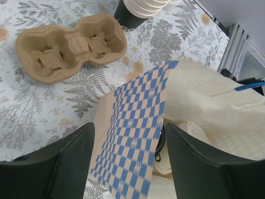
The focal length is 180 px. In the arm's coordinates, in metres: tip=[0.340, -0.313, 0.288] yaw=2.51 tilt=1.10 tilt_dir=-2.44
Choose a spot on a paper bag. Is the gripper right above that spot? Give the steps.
Paper bag: at (135, 137)
Where the gripper would land: (80, 129)
Gap right in the image ~ 0.025 m
Gap up in the image ~ -0.013 m
Image right, in the arm's axes = (cos(yaw), sin(yaw)) = (cos(2.51), sin(2.51)) = (-0.807, 0.590)
Image up, in the arm's axes = (-sin(yaw), cos(yaw)) = (-0.590, -0.807)
Move = gap right * image right + gap up * image up = 0.025 * (-0.807, 0.590) + (-0.013) * (-0.590, -0.807) = (-0.013, 0.025) m
New position = tip + move = (0.340, -0.313) + (-0.013, 0.025) = (0.327, -0.288) m
Distance to move = sqrt((-0.013)**2 + 0.025**2) = 0.028 m
Lined up (within 0.02 m)? 0.028 >= 0.02, so no
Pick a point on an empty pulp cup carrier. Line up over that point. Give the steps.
Empty pulp cup carrier: at (71, 45)
Where the gripper would land: (80, 129)
Gap right in the image ~ -0.036 m
Gap up in the image ~ 0.162 m
Image right, in the arm's axes = (cos(yaw), sin(yaw)) = (cos(2.51), sin(2.51)) = (-0.807, 0.590)
Image up, in the arm's axes = (-sin(yaw), cos(yaw)) = (-0.590, -0.807)
Move = gap right * image right + gap up * image up = -0.036 * (-0.807, 0.590) + 0.162 * (-0.590, -0.807) = (-0.067, -0.152) m
New position = tip + move = (0.340, -0.313) + (-0.067, -0.152) = (0.273, -0.465) m
Distance to move = sqrt((-0.067)**2 + (-0.152)**2) = 0.166 m
Lined up before moving (within 0.02 m)? 0.166 >= 0.02, so no
